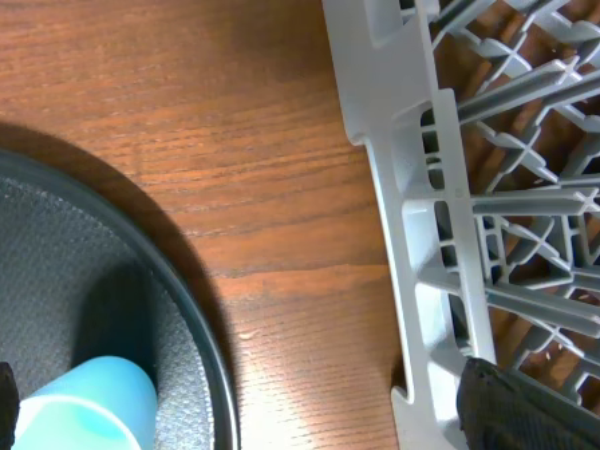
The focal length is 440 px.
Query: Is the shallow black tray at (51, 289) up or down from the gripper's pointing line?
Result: down
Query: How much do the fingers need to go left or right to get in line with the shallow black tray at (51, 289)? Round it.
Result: 0.11 m left
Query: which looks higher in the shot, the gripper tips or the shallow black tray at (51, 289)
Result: the shallow black tray at (51, 289)
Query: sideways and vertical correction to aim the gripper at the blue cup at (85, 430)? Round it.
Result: 0.09 m left, 0.14 m down
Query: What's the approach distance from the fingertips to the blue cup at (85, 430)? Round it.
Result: 0.11 m
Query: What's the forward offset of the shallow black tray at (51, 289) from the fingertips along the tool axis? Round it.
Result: 0.16 m
